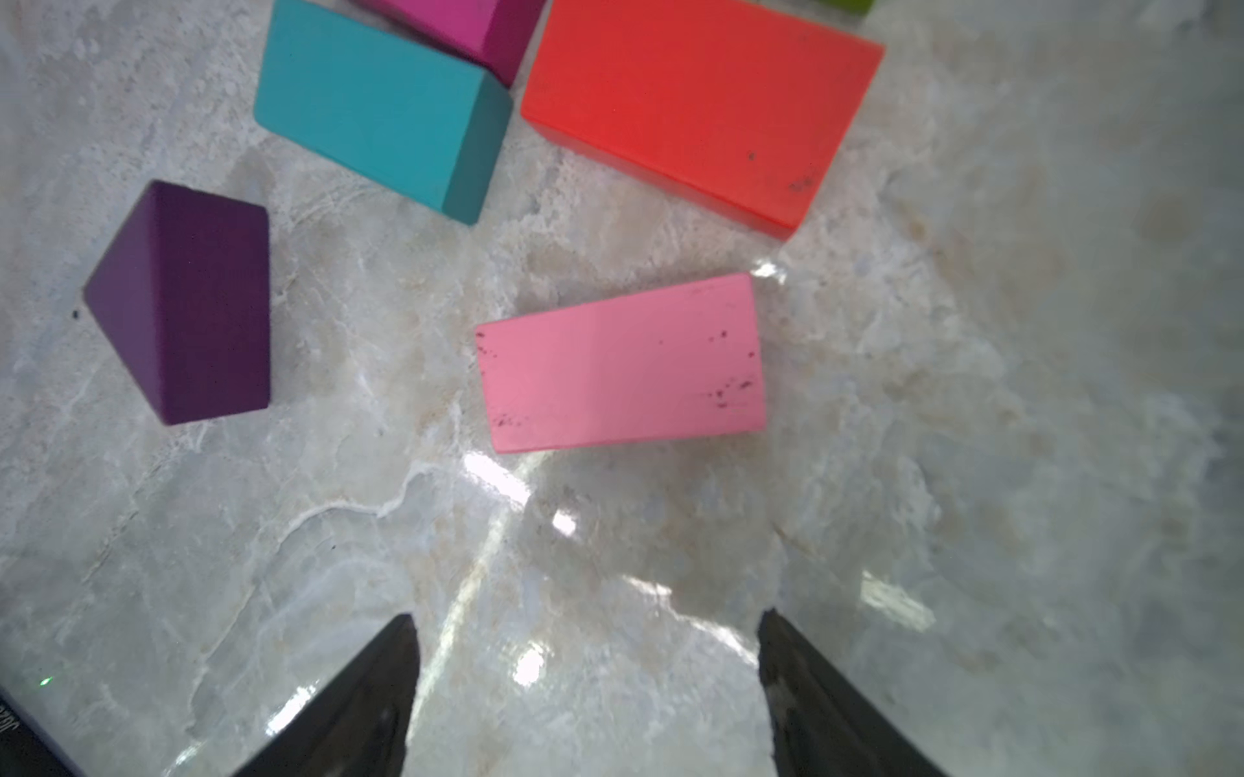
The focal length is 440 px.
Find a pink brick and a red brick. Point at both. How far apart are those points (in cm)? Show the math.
Pink brick: at (623, 364), depth ≈ 9.2 cm
Red brick: at (700, 107), depth ≈ 8.1 cm
Gap in the image plane ≈ 4.6 cm
Depth gap = 9.2 - 8.1 = 1.1 cm
Distance = √(gap in the image plane² + depth gap²) = √(4.6² + 1.1²) = 4.7 cm
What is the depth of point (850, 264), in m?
0.090
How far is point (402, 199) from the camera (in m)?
0.118
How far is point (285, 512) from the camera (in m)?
0.144
